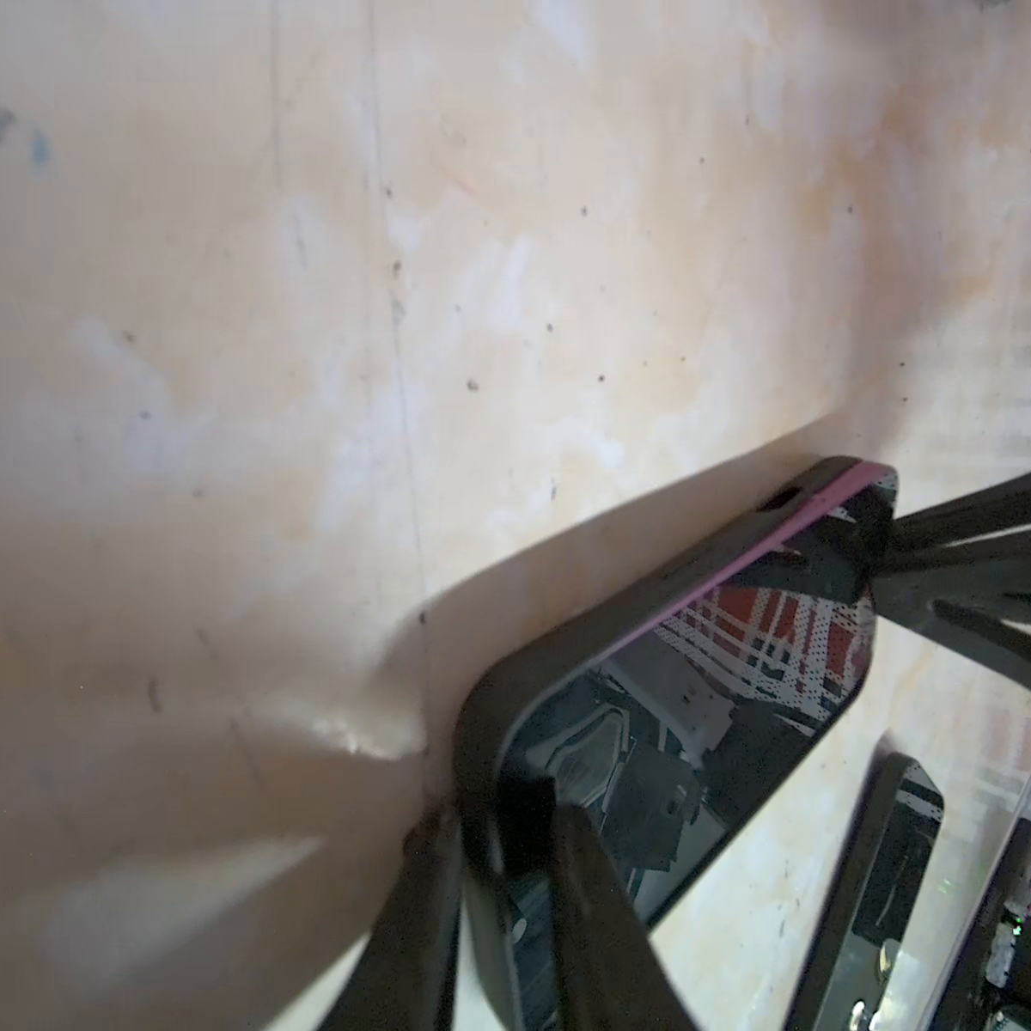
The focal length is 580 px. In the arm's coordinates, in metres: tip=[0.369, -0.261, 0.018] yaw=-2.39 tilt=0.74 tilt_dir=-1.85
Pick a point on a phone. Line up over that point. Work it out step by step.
Phone: pixel (662, 710)
Going straight down, the gripper lands at: (501, 845)
Offset right in the picture ≈ 0.036 m
Offset up in the picture ≈ 0.013 m
Picture right, in the arm's axes = (cos(yaw), sin(yaw)) = (cos(-2.39), sin(-2.39)) = (-0.731, -0.683)
Picture up, in the arm's axes = (-sin(yaw), cos(yaw)) = (0.683, -0.731)
Move = offset right * picture right + offset up * picture up = 0.036 * (-0.731, -0.683) + 0.013 * (0.683, -0.731) = (-0.017, -0.034) m
Target = tip + move = (0.369, -0.261) + (-0.017, -0.034) = (0.352, -0.295) m
Length of the move = sqrt((-0.017)^2 + (-0.034)^2) = 0.038 m
Lined up to begin with (within 0.02 m)? 0.038 >= 0.02, so no
